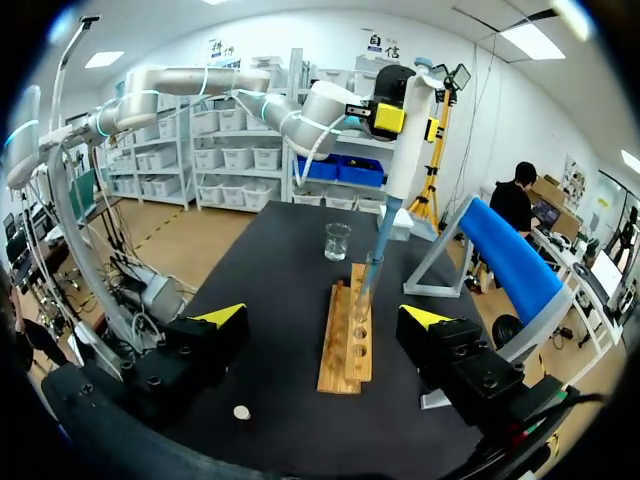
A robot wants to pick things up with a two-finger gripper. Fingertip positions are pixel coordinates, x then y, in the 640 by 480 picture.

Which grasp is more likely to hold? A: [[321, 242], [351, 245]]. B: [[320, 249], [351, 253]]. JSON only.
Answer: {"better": "A", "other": "misses"}

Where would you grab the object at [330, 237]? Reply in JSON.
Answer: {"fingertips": [[320, 243], [351, 246]]}

